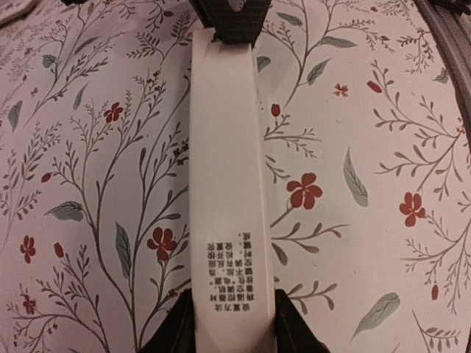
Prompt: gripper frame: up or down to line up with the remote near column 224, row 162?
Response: Go up.

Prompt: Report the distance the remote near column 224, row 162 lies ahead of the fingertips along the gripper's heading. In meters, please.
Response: The remote near column 224, row 162 is 0.024 meters ahead.

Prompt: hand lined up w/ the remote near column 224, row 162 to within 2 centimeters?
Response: No

